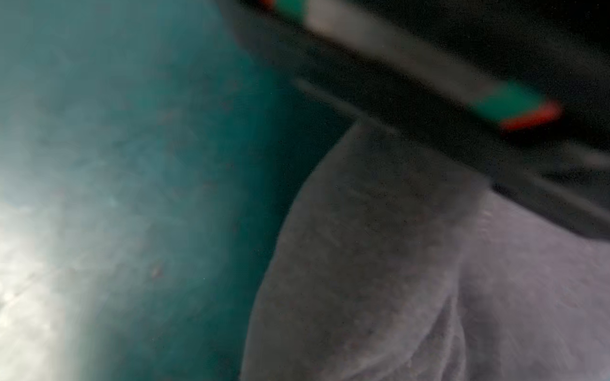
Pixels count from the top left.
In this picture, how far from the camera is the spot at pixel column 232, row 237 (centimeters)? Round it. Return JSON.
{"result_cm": 10}
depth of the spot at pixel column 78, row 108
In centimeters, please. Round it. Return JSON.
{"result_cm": 8}
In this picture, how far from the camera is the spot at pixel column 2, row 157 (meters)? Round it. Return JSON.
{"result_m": 0.07}
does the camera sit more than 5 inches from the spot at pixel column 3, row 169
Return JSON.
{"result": false}
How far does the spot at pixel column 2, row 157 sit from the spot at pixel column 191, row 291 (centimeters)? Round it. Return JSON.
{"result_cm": 6}
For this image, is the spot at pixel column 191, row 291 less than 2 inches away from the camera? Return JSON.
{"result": false}
